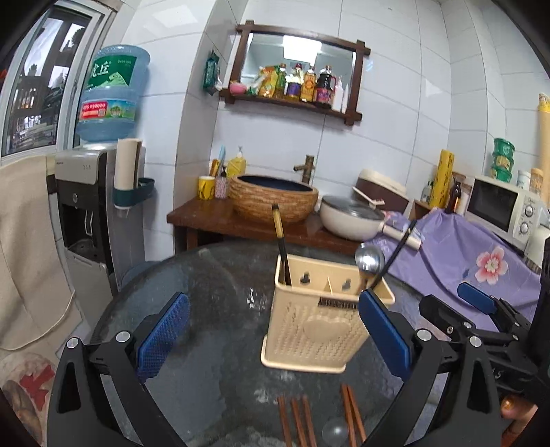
**Locate the beige caddy and estimate the distance from the camera (centimetres).**
(315, 330), 22.9 cm

**Locate the dark round table and estimate the distance from the camera (centimetres).**
(213, 275), 45.9 cm

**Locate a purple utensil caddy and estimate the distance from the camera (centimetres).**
This photo doesn't show any purple utensil caddy.

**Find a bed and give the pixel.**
No bed in view, so I can't say.

